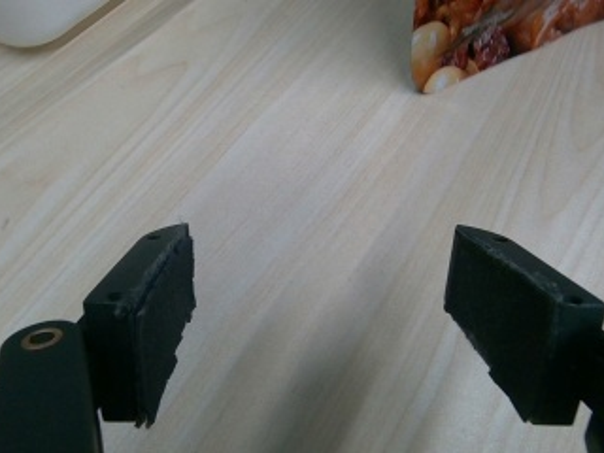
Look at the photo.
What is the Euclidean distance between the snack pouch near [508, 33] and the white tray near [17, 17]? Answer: 22.0 centimetres
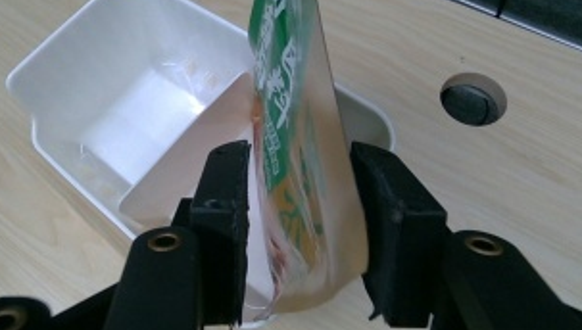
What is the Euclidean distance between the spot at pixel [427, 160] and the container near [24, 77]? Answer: 29.3 centimetres
